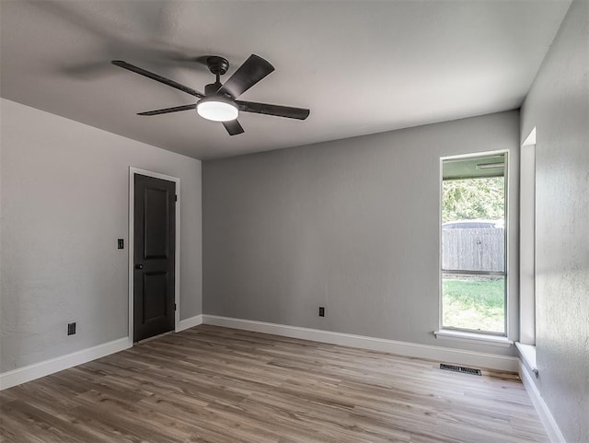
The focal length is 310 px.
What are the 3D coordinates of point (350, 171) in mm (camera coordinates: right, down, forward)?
(693, -618, 3848)

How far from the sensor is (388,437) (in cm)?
204

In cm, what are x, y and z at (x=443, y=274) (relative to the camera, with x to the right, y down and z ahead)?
(164, 59, 342)

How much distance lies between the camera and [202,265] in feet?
16.1

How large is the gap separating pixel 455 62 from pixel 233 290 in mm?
3854

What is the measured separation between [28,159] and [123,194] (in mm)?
980

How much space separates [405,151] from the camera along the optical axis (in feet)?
11.6

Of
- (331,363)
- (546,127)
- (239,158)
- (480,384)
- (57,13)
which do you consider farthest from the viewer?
(239,158)

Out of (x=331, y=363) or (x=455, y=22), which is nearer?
(x=455, y=22)

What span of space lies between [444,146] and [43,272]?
4.28m

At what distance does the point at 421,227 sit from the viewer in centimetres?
344

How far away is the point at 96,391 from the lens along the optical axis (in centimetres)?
267

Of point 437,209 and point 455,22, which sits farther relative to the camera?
point 437,209

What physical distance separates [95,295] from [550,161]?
432 centimetres

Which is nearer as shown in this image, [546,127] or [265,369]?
[546,127]

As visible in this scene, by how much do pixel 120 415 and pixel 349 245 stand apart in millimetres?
2747

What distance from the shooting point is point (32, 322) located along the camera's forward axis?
291 cm

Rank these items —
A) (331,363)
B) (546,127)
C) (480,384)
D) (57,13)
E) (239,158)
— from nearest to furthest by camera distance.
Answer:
(57,13) → (546,127) → (480,384) → (331,363) → (239,158)

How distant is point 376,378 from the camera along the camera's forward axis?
9.51 ft

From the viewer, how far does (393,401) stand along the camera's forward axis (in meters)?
2.49

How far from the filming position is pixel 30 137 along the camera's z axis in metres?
2.93

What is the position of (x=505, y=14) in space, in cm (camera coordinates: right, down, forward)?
(117, -115, 172)

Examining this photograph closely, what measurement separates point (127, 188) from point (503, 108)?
4.21 metres
